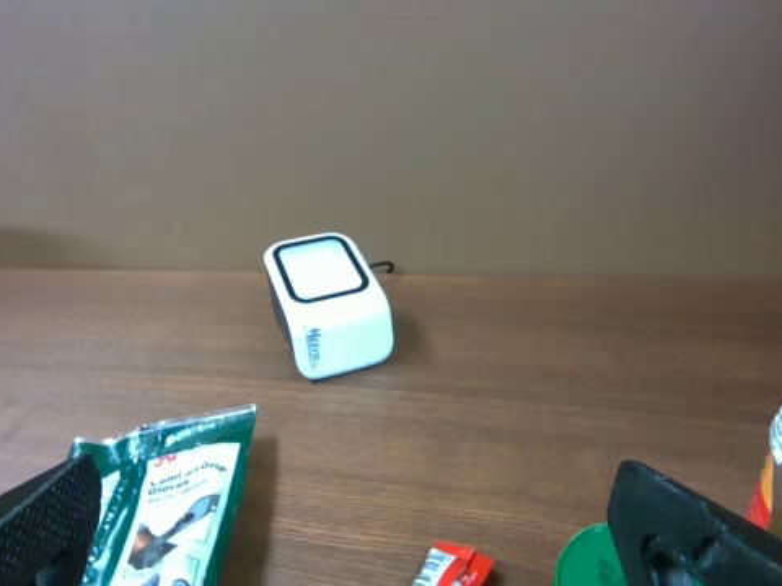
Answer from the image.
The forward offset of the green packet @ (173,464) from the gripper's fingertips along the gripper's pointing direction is 187 millimetres.
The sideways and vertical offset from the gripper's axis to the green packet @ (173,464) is 117 millimetres to the left and 169 millimetres down.
